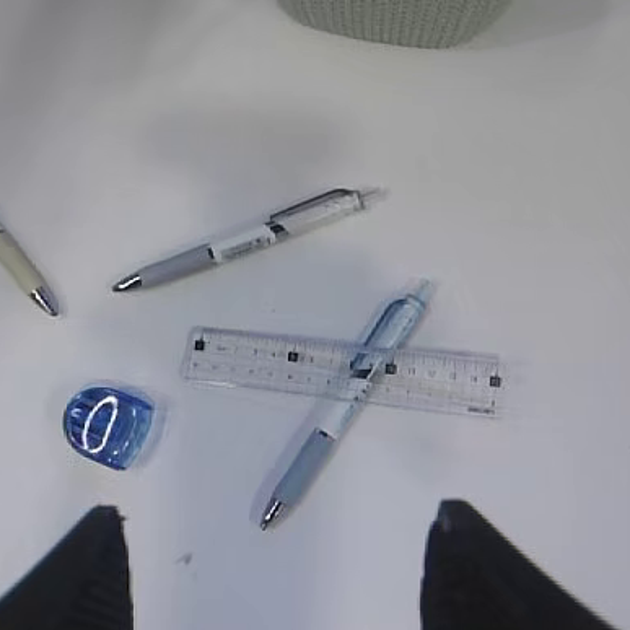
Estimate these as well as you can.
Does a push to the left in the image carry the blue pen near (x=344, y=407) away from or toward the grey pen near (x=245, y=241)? toward
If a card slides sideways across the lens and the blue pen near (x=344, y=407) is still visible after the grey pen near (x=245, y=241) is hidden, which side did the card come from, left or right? left
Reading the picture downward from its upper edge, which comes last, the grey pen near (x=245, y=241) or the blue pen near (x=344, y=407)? the blue pen
